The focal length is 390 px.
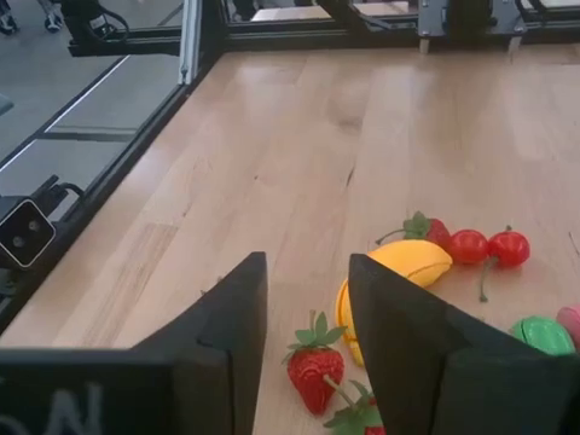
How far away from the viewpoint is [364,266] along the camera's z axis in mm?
98

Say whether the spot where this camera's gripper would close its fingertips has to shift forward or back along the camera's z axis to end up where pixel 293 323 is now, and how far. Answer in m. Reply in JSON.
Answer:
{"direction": "forward", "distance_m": 0.159}

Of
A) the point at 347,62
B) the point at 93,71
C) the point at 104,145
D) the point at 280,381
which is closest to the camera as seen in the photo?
the point at 280,381

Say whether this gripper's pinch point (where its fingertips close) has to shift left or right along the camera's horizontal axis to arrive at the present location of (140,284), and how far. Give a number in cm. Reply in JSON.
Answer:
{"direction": "left", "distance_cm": 12.3}

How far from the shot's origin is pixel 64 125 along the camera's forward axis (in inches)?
89.15

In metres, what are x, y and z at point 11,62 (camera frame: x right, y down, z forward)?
(-2.402, -1.339, 3.223)

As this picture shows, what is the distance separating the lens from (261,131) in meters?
0.45

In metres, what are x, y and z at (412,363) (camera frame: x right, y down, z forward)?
(0.022, 0.026, 0.071)

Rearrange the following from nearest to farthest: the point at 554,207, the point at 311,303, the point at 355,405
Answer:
the point at 355,405 < the point at 311,303 < the point at 554,207

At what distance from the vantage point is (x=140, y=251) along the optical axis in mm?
331

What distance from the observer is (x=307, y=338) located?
0.762 ft

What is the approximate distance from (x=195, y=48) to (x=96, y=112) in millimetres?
2098

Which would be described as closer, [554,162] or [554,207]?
[554,207]

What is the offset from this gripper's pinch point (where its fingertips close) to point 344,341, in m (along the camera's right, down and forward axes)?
(0.030, 0.059, 0.138)

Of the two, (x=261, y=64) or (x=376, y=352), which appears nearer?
(x=376, y=352)

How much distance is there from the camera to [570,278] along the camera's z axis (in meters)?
0.27

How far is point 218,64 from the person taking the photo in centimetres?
59.8

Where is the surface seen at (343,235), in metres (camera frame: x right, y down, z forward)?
(0.043, 0.014, 0.321)

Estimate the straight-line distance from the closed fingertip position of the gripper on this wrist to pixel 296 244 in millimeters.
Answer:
209

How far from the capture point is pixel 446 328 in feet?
0.22

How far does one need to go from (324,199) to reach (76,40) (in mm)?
583

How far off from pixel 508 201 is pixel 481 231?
4.3 cm

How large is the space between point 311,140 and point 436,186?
14.0 cm

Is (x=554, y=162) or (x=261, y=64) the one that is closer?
(x=554, y=162)

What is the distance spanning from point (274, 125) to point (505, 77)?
0.28m

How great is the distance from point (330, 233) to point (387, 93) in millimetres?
238

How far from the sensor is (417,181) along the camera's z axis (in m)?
0.36
